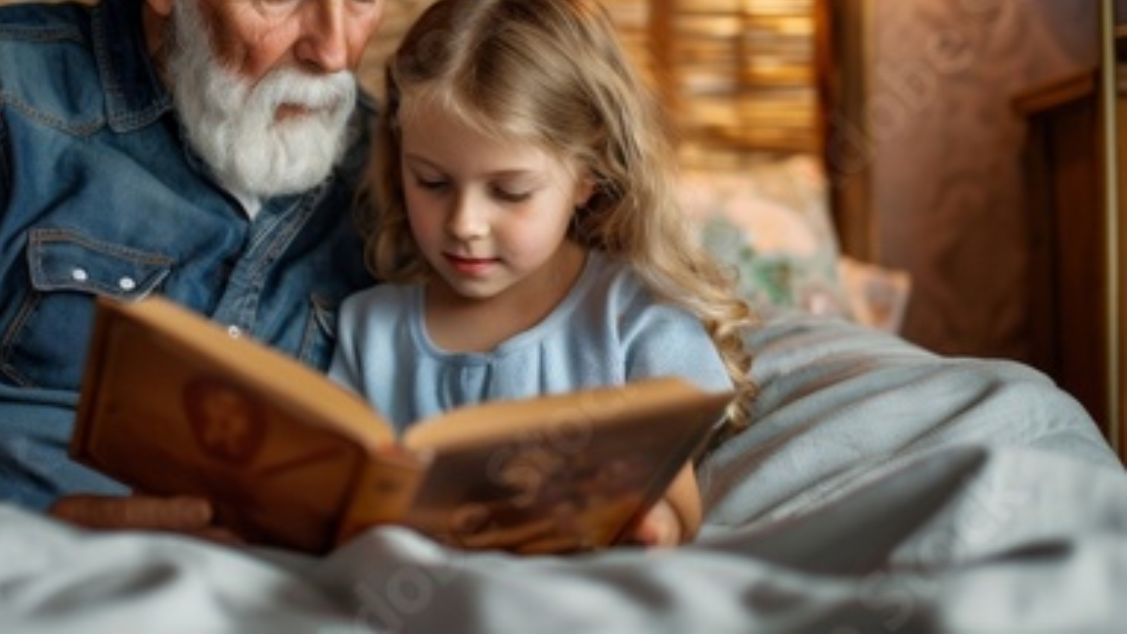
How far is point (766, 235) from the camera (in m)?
2.441
